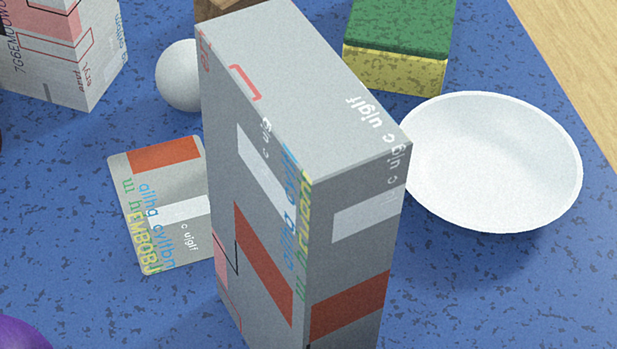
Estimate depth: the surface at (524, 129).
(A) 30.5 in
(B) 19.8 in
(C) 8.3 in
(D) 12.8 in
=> B
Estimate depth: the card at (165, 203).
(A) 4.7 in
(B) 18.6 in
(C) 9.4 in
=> B
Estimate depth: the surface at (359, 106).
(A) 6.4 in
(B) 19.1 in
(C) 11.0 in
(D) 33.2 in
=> C
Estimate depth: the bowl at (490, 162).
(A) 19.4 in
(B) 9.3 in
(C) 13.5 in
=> A
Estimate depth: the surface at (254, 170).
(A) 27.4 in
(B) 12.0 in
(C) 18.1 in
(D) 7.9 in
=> B
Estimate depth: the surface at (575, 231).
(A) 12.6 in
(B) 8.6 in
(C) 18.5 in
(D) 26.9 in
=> C
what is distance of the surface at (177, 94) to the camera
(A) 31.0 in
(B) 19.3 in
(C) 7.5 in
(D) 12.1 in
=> B
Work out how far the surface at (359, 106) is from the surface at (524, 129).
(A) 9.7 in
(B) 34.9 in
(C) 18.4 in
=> A
